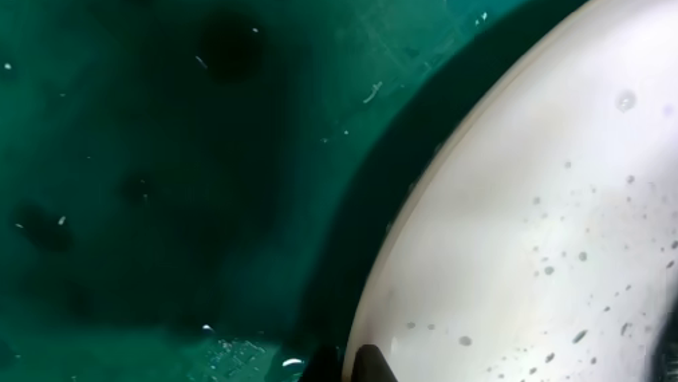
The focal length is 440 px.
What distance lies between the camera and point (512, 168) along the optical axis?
91mm

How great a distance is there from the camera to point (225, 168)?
0.085m

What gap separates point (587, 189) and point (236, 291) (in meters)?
0.080

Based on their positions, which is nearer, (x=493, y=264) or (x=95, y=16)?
(x=95, y=16)

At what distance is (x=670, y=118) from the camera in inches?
3.69

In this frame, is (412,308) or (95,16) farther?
(412,308)

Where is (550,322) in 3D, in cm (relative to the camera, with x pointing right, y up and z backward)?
(5.2, -3.2, -10.3)

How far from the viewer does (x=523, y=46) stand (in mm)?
85

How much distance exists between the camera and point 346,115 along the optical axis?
0.085 meters

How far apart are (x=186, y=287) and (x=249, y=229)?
0.018 meters

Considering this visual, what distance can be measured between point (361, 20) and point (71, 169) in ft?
0.197

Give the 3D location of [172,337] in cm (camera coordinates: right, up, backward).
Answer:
(-3.6, -3.2, -9.3)

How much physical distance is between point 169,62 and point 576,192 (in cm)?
8.7

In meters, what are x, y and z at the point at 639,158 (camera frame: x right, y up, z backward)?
(0.067, 0.007, -0.095)

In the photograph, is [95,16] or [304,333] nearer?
[95,16]

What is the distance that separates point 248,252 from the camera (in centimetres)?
9.0

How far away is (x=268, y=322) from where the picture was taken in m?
0.095

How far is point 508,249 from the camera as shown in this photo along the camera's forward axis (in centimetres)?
9.6

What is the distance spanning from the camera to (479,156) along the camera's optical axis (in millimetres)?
90

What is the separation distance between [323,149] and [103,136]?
1.59 inches
